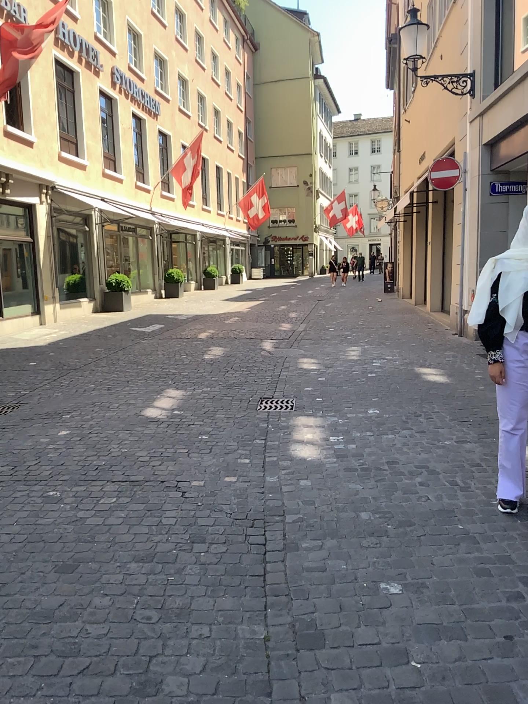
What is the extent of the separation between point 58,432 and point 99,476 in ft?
3.97

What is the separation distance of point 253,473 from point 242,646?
1826mm

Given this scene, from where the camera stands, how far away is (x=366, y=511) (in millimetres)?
3279

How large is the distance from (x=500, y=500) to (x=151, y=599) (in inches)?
70.2

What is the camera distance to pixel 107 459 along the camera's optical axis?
13.9ft

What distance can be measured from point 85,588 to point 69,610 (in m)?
0.16

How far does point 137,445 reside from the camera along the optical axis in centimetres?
455

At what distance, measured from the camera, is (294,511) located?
333cm

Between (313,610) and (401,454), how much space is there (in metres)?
2.02

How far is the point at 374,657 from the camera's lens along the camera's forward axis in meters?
2.08

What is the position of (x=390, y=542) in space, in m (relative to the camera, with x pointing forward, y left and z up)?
(2.91, -0.62, -0.95)

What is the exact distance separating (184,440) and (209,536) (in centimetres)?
174

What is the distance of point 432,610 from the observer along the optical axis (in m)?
2.33

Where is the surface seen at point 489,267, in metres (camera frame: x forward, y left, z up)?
(3.06, -1.17, 0.43)

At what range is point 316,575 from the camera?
104 inches

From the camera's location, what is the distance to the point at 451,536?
2928 millimetres

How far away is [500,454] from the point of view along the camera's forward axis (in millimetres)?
2998

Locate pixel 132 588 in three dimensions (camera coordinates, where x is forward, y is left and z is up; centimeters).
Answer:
(253, 57, -103)
